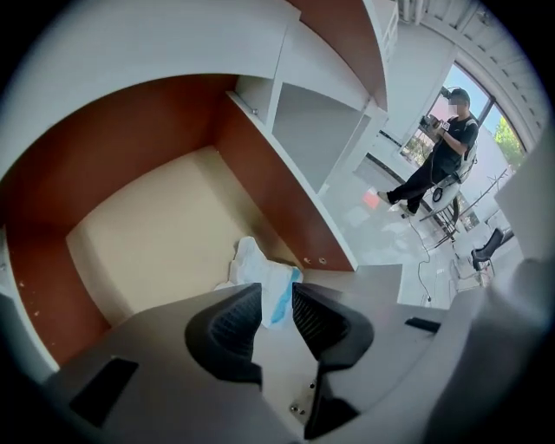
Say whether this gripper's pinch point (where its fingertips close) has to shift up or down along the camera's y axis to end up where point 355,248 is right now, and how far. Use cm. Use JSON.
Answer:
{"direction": "down", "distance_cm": 16.4}

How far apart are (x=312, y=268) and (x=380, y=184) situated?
2171 millimetres

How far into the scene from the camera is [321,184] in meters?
0.738

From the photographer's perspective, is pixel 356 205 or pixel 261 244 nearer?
pixel 261 244

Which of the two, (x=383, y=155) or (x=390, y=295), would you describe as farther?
(x=383, y=155)

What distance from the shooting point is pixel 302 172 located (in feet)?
2.550

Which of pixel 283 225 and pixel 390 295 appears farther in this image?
pixel 283 225

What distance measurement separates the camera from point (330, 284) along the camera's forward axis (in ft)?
0.512

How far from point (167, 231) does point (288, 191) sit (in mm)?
175

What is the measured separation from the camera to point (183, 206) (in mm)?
169

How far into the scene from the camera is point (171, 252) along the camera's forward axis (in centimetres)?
15.1

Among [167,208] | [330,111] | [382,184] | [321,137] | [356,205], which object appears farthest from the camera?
[382,184]

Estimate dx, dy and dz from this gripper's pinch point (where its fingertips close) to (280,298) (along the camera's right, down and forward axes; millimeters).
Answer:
(-5, 60, 62)

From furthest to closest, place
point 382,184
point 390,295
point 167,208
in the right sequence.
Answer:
point 382,184 > point 167,208 > point 390,295

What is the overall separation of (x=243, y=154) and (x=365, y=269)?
8.74 inches

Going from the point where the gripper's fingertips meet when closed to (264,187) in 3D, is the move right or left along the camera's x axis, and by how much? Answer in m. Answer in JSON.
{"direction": "left", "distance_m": 0.027}

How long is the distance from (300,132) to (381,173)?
7.453 ft

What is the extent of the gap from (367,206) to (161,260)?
5.138 ft

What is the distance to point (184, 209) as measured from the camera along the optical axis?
0.554 feet

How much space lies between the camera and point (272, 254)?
0.211 metres

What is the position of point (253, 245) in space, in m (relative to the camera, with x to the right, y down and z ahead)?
(-0.036, 0.038, 0.187)

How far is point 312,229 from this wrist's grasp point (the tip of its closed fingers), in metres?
0.074

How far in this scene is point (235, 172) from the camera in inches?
7.99

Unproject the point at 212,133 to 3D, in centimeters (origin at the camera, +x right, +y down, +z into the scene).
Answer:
(-10.9, -14.1, 17.9)

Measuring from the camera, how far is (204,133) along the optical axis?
0.169 meters

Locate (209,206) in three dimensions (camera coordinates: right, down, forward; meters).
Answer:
(-0.106, -0.020, 0.187)

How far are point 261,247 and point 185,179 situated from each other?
16.4 centimetres
